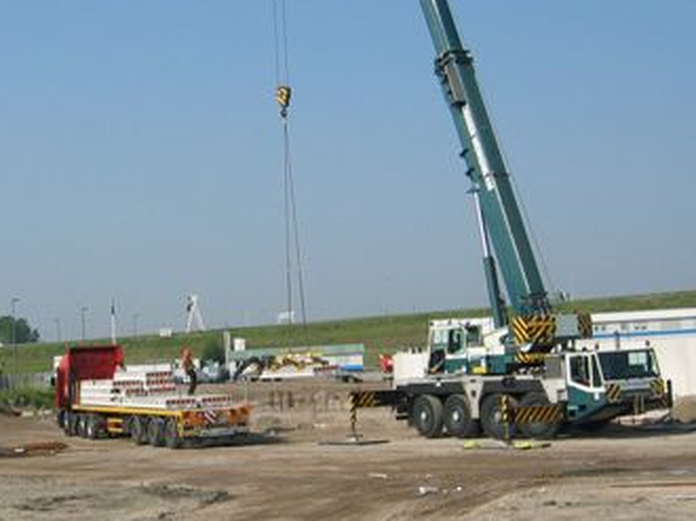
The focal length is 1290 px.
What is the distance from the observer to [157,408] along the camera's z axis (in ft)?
123

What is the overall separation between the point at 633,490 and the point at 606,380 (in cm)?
1257

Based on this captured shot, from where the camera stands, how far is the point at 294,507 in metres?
21.2

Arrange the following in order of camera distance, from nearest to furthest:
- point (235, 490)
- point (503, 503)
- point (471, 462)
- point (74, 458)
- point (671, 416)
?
point (503, 503) < point (235, 490) < point (471, 462) < point (74, 458) < point (671, 416)

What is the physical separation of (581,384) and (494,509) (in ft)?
49.4

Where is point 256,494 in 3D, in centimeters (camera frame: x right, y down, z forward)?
(-170, 434, 2366)

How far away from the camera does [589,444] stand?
33.7m

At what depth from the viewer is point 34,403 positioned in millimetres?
73019

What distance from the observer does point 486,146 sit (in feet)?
116

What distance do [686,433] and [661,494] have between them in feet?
52.9

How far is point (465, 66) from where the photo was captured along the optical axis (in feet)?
118

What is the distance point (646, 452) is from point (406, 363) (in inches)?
619

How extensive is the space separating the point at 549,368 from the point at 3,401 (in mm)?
43089

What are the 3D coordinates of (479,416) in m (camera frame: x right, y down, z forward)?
(3.76, 4.48, 37.08)

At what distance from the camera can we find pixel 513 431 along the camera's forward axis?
35.6m

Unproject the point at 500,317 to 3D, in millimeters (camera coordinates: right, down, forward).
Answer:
(4387, 1652, 37438)

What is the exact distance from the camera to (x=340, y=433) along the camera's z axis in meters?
43.1

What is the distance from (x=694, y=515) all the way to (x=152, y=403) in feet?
72.7

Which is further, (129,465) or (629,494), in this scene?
(129,465)

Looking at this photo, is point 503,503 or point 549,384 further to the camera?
point 549,384

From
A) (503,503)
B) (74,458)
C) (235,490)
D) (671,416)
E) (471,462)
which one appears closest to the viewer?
(503,503)

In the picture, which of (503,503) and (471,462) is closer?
(503,503)

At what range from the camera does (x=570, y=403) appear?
115 ft
